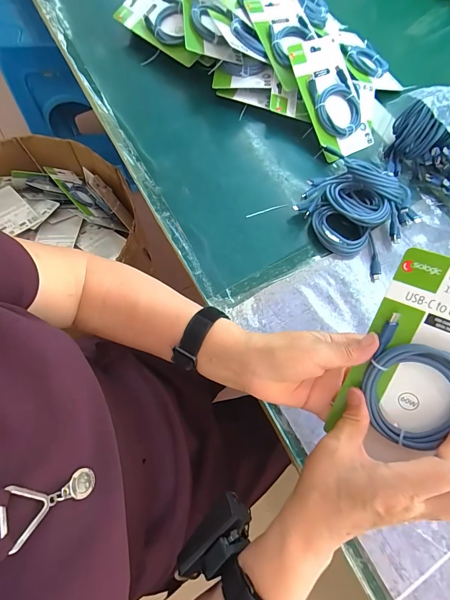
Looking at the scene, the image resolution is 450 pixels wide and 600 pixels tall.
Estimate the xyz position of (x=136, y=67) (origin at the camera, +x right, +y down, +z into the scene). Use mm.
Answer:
(-164, -430, 556)

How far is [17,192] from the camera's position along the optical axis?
83.1cm

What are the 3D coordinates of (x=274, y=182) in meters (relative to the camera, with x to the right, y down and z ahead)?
(0.076, -0.181, 0.465)

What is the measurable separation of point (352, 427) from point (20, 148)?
0.961 meters

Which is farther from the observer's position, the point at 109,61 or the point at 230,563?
the point at 109,61

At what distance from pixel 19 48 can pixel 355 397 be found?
3.769 feet

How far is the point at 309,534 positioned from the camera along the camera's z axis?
223 millimetres

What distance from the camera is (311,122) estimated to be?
49.2 cm

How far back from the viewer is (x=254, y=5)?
1.611ft

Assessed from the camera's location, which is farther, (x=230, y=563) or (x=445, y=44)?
(x=445, y=44)

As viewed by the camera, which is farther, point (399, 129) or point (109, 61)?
point (109, 61)

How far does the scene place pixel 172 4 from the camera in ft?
1.702

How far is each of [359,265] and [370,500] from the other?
295 mm

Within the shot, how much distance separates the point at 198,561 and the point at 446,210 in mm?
541

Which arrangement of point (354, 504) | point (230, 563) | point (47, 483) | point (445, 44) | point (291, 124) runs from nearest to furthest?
point (47, 483), point (354, 504), point (230, 563), point (291, 124), point (445, 44)

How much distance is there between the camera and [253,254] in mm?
421

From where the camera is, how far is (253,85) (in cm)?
49.7

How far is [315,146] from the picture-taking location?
0.491 m

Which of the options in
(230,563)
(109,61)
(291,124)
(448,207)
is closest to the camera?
(230,563)

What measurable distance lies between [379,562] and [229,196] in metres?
0.466

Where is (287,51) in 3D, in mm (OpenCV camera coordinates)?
(95, -375, 455)

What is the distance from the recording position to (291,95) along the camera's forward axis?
0.482 metres

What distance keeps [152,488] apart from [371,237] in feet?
1.399
